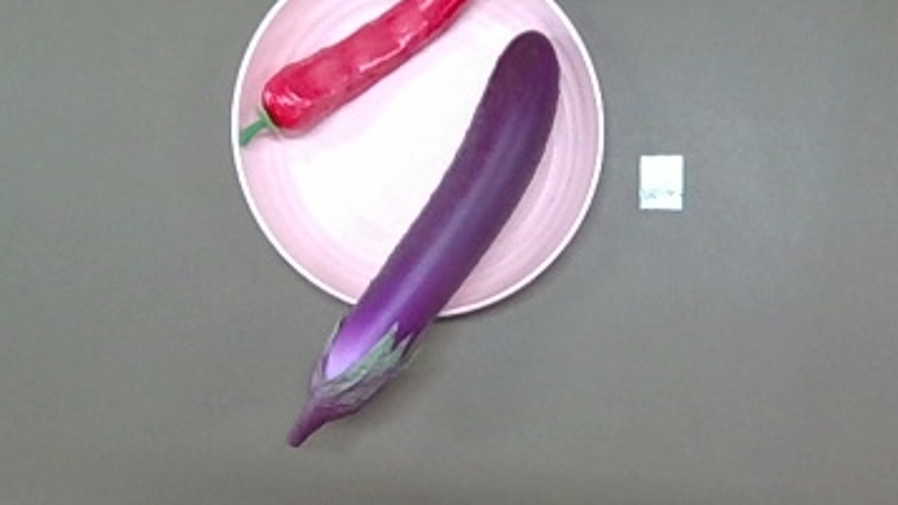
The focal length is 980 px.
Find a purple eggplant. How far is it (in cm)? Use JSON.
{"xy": [474, 202], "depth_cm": 49.6}
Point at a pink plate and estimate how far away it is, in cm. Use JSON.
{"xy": [335, 189], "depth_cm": 54.1}
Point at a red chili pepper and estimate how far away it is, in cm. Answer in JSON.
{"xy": [323, 81], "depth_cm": 51.3}
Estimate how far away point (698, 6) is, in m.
0.54
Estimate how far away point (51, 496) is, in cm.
55.8
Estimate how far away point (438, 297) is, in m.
0.50
